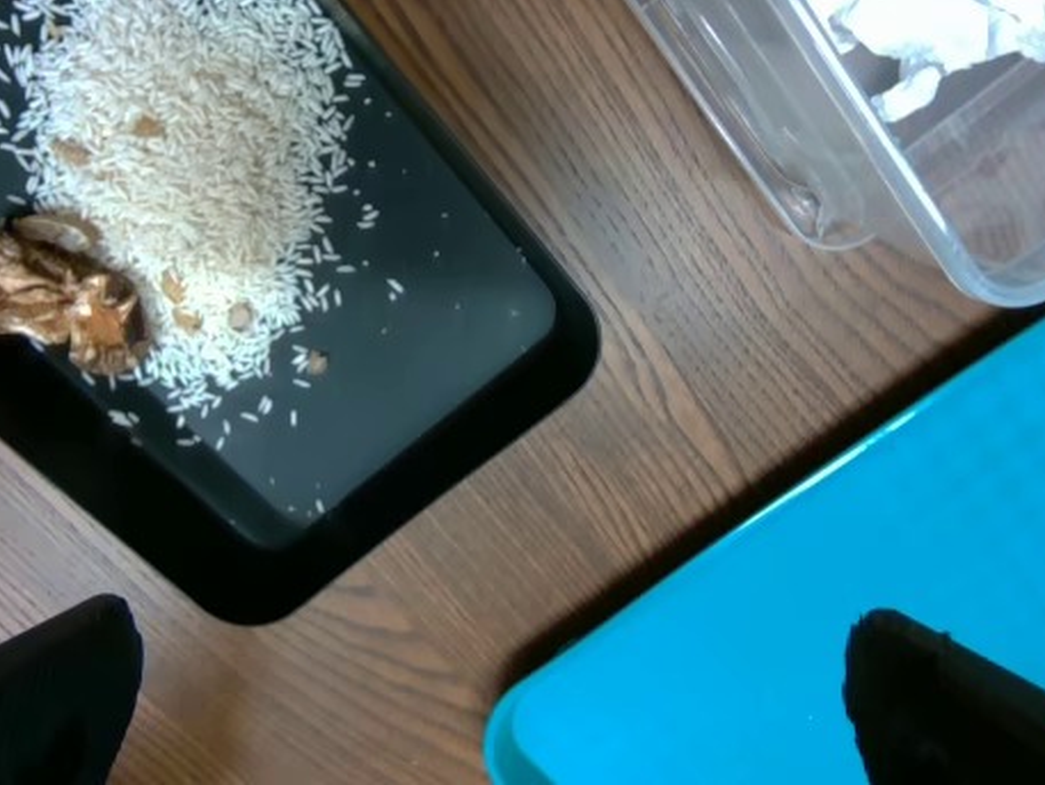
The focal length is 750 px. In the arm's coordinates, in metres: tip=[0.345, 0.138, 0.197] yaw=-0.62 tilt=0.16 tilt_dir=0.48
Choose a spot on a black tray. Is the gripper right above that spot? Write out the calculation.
Black tray: at (460, 360)
Where the gripper would land: (459, 301)
Gap right in the image ≈ 0.000 m
Gap up in the image ≈ -0.024 m
Image right, in the arm's axes = (cos(yaw), sin(yaw)) = (cos(-0.62), sin(-0.62)) = (0.814, -0.581)
Image up, in the arm's axes = (-sin(yaw), cos(yaw)) = (0.581, 0.814)
Move = gap right * image right + gap up * image up = 0.000 * (0.814, -0.581) + (-0.024) * (0.581, 0.814) = (-0.014, -0.020) m
Goal = tip + move = (0.345, 0.138) + (-0.014, -0.020) = (0.331, 0.118) m
Distance to move = sqrt((-0.014)^2 + (-0.020)^2) = 0.024 m
Lined up (within 0.02 m)? 0.024 >= 0.02, so no
